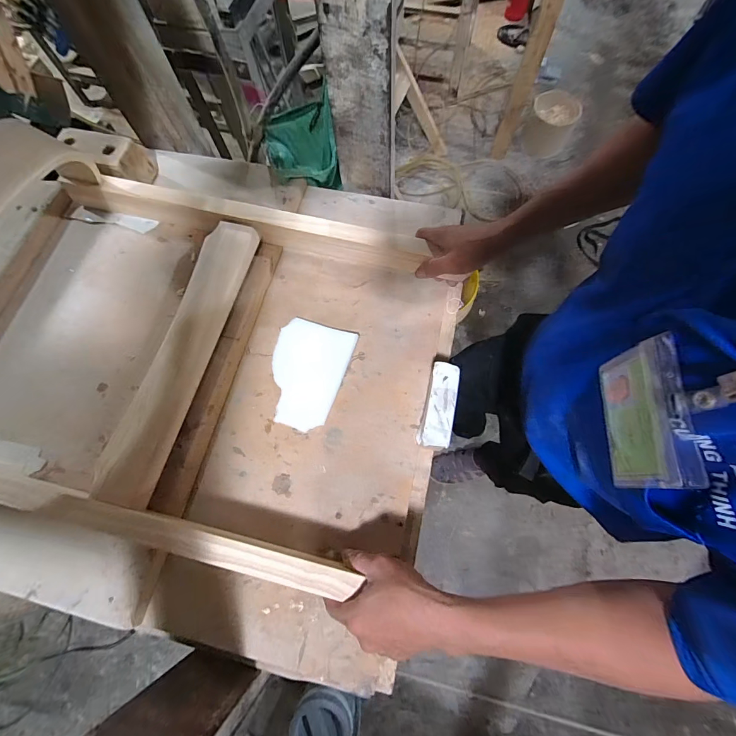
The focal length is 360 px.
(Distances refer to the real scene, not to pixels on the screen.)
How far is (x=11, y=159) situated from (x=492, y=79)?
7.741ft

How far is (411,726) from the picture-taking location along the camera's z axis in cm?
109.4

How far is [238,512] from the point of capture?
510 millimetres

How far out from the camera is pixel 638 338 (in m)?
0.270

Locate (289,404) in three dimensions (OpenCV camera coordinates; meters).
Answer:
(-0.120, 0.057, 0.556)

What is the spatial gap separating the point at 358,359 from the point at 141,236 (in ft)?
1.506

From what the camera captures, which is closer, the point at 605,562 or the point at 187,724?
the point at 187,724

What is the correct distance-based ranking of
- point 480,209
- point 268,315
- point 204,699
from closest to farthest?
point 204,699 → point 268,315 → point 480,209

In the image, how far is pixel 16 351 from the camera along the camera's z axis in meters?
0.577

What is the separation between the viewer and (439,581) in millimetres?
1227

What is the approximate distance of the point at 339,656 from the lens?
0.450m

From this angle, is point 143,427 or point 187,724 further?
point 143,427

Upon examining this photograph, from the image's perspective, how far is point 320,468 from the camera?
0.535 metres

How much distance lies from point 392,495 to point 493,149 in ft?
6.396

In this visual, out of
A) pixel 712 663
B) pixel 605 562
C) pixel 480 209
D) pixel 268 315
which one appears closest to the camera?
pixel 712 663

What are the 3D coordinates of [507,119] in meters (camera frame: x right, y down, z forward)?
(0.699, -1.247, 1.822)

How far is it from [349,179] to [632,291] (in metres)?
0.566

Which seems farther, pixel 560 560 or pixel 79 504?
pixel 560 560

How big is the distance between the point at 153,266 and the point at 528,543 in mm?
1391

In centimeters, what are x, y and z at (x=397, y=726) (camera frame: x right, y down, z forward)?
(8.8, 107.1, 108.6)

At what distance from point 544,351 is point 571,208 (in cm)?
18.2

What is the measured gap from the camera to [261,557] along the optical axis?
420 millimetres

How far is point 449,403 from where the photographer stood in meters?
0.510
